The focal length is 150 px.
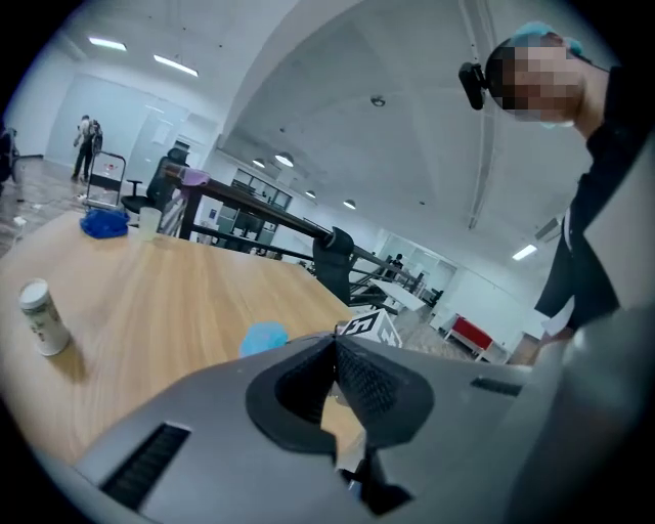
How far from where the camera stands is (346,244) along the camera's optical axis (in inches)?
43.38

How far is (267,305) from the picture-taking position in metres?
0.454

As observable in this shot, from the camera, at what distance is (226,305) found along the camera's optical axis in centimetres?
35.4

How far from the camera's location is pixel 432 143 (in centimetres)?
214.2

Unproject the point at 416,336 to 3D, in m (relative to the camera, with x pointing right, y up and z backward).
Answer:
(1.845, -1.648, -2.879)

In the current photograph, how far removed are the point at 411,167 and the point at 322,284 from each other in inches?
150.88

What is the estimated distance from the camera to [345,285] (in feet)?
3.884

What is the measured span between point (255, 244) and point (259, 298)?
0.524 metres

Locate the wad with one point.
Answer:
(264, 337)

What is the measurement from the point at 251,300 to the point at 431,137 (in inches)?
136.15

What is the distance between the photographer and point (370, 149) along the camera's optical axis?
3.289m

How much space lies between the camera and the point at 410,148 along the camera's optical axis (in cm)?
258.9

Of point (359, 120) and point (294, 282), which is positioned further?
point (359, 120)

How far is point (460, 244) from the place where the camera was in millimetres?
3926

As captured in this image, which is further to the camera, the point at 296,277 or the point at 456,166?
the point at 456,166

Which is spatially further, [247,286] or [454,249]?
[454,249]

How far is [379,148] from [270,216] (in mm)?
3603

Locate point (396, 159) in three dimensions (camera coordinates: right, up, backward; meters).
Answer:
(1.586, 2.417, -3.150)
